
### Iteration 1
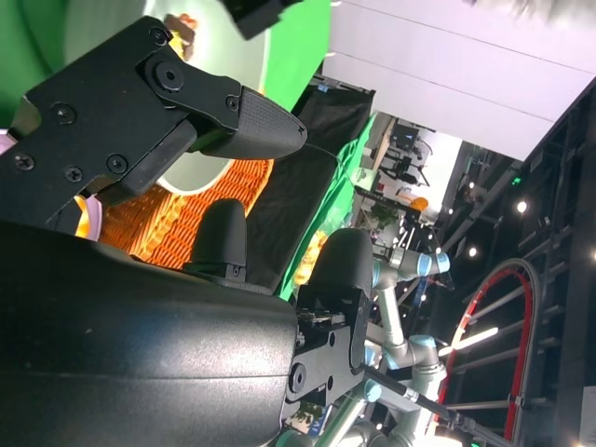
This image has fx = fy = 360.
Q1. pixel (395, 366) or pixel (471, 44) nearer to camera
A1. Pixel (395, 366).

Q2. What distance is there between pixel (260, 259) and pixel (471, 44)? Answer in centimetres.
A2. About 170 cm.


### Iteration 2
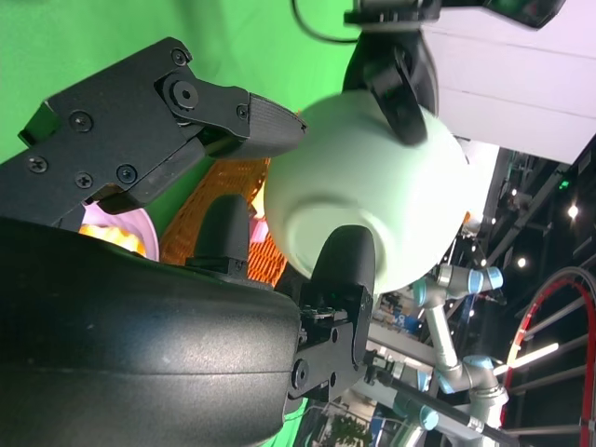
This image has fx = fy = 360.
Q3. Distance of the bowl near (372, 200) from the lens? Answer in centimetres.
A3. About 27 cm.

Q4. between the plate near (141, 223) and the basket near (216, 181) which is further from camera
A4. The basket.

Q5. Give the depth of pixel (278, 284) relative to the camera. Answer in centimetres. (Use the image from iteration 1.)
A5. About 101 cm.

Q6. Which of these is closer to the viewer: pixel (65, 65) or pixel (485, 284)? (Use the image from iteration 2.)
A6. Pixel (65, 65).

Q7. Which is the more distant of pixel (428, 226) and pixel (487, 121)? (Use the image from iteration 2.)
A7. Pixel (487, 121).

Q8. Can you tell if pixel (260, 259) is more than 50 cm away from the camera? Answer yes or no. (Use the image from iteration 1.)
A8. Yes.

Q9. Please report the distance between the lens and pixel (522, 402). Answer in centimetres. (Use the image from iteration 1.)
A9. About 342 cm.

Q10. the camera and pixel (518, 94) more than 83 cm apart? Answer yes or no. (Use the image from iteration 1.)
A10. Yes.

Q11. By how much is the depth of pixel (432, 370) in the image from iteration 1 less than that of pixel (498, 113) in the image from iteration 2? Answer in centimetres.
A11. 67 cm.

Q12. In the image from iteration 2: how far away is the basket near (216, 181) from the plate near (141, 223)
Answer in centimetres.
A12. About 13 cm.

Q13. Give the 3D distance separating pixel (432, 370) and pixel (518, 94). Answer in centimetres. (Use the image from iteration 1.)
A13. About 160 cm.

